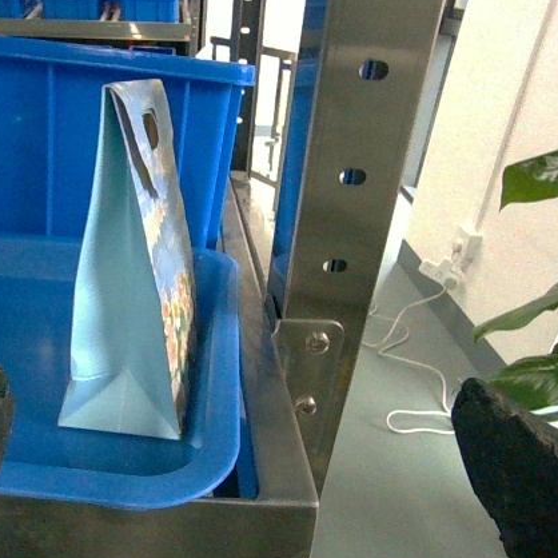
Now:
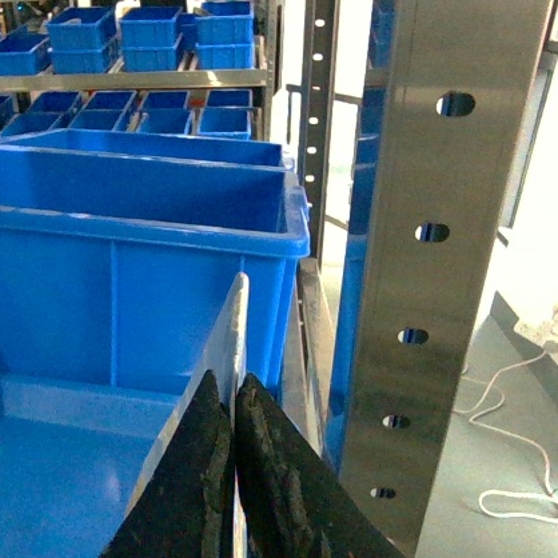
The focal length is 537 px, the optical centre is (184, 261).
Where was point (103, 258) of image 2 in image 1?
[32, 86]
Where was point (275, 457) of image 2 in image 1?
on the gripper
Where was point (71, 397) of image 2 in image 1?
out of view
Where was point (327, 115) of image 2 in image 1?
[255, 21]
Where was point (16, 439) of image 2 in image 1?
out of view
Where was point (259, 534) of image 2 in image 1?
on the gripper
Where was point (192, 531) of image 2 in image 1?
on the gripper
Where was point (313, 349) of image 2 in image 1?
[244, 224]
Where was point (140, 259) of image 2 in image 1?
[72, 87]
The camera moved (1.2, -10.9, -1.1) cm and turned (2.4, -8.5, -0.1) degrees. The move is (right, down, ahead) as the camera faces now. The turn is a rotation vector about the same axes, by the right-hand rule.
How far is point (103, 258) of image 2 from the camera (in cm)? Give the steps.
Same point in image 1: (32, 86)
Lens distortion: small
Without the rotation = (32, 86) rotated by (-2.4, 8.5, 0.1) degrees = (117, 115)
Shift in y = 115 - 258 = -143 px
Pixels from centre = 115 - 261 = -146 px
Depth = (focal length · move down - pixels from centre · move ahead) / shift = (537 · (-10.9) - (-146) · (-1.1)) / (-143) = (-5853.3 - 160.6) / (-143) = -6013.9 / (-143) = 42.1 cm
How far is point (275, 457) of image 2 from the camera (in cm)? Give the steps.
Same point in image 1: it moves with the camera, so can't triangulate
Estimated depth ≈ 7.5 cm
